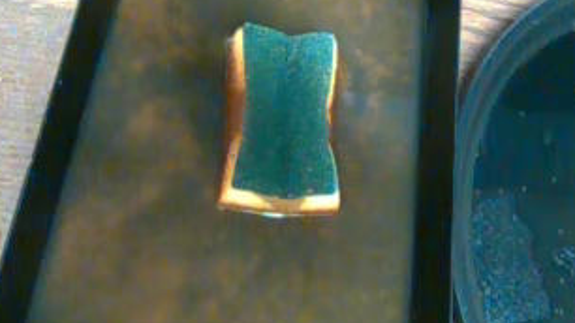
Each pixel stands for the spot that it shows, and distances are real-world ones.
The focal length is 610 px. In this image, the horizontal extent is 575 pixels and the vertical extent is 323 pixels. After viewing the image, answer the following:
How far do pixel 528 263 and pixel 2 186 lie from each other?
0.262 meters

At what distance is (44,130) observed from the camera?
0.257 metres

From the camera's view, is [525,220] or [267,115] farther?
[525,220]

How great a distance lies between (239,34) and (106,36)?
0.071 metres

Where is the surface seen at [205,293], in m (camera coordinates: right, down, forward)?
(-0.038, 0.061, 0.280)

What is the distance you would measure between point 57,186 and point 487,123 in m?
0.224

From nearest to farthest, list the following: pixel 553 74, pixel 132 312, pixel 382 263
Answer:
pixel 132 312 → pixel 382 263 → pixel 553 74

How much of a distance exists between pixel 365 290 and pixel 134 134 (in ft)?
0.447

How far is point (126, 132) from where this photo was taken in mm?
302

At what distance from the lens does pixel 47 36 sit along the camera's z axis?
0.318 metres

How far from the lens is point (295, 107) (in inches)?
11.47

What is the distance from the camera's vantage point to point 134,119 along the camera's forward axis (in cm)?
30.5

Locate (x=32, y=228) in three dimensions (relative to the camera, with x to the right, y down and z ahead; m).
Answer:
(-0.109, 0.029, 0.260)

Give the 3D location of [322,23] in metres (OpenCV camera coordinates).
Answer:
(0.019, -0.077, 0.343)

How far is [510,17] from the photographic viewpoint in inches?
14.64

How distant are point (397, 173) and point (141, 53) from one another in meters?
0.146

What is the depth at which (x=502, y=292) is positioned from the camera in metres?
0.304

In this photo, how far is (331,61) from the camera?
302 millimetres

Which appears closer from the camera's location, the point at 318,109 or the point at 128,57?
the point at 318,109

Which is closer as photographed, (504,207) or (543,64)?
(504,207)

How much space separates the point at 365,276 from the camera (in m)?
0.295

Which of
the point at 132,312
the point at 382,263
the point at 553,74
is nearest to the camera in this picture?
the point at 132,312

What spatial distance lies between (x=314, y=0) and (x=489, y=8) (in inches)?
4.32
